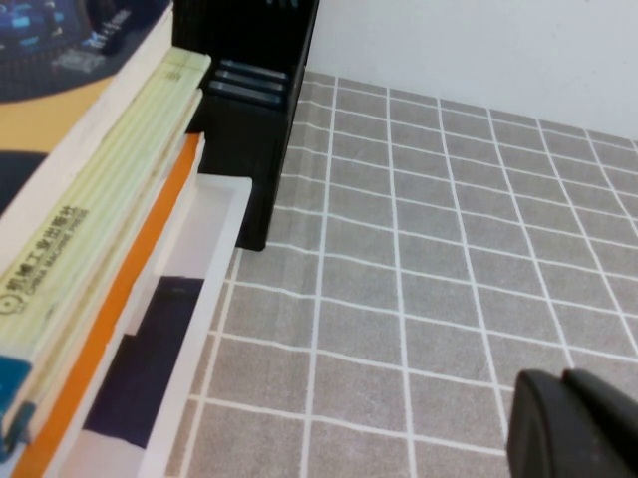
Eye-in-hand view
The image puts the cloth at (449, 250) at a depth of 40 centimeters.
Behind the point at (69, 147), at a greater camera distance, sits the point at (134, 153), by 3 centimeters.
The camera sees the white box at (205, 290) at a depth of 27 centimeters.
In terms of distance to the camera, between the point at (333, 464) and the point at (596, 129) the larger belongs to the point at (596, 129).
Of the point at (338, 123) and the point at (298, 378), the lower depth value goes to the point at (298, 378).
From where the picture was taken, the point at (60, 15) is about 23 centimeters away.
